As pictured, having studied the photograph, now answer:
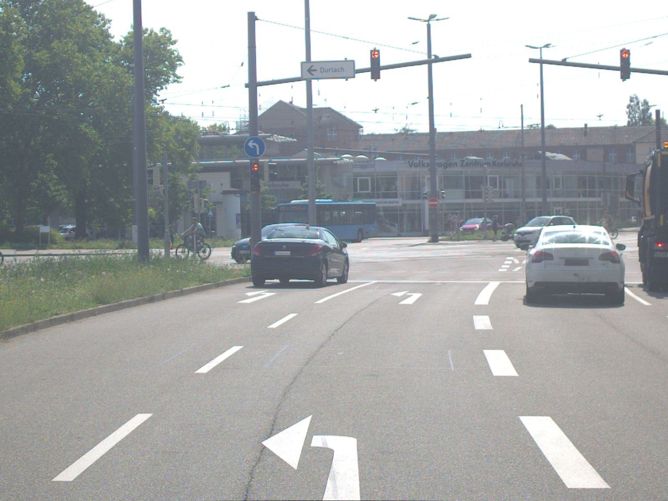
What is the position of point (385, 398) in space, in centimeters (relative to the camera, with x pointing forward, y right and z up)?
(1244, 45, -127)

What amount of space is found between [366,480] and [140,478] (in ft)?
4.42

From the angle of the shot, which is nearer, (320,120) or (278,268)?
(278,268)

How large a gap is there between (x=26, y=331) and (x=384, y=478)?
1049 centimetres

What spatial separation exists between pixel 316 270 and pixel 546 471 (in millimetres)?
23507

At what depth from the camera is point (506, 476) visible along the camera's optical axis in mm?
8766

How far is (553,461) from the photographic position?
9.33 m

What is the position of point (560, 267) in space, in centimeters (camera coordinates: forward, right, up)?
(2598, 410, -31)

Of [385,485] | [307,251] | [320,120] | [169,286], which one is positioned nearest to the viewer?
[385,485]

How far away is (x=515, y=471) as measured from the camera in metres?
8.91

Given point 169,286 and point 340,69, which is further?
point 340,69

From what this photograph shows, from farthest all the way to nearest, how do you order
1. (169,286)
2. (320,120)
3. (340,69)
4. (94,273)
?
(320,120) → (340,69) → (94,273) → (169,286)

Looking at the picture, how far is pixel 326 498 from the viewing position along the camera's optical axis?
7.93 m

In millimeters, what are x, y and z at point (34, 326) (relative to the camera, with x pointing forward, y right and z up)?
(18765, -3940, -990)

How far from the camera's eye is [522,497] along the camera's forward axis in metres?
8.11

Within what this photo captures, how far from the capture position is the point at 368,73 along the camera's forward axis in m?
39.6

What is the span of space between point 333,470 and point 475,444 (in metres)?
1.49

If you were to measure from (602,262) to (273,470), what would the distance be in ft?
58.1

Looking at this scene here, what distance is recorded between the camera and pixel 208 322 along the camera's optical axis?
21.1m

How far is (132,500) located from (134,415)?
11.0ft

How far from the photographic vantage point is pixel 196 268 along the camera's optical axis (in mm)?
31390

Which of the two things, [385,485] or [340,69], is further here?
[340,69]

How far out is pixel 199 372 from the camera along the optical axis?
47.1 ft
